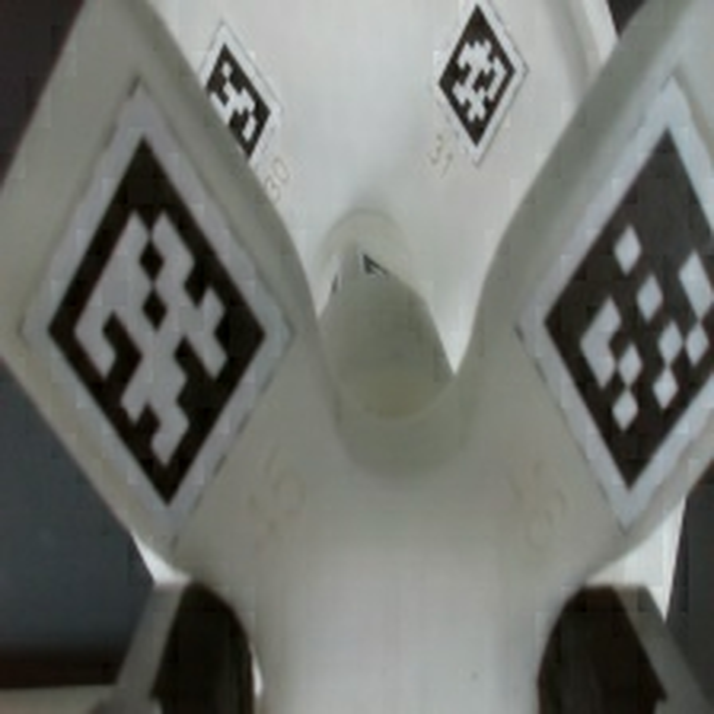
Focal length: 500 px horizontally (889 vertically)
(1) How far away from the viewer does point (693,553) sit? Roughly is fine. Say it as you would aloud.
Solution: two hundred thirty-one millimetres
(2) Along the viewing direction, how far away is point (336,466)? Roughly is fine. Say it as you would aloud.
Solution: sixty-nine millimetres
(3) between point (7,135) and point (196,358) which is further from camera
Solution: point (7,135)
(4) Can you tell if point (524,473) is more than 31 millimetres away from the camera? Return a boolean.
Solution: true
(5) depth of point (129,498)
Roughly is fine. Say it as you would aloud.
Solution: sixty-seven millimetres
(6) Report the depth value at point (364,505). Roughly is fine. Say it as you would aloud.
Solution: seventy millimetres
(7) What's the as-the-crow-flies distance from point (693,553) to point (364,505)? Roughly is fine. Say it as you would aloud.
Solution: two hundred twenty-four millimetres
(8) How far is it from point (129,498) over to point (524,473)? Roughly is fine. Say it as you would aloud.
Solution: fifty-three millimetres
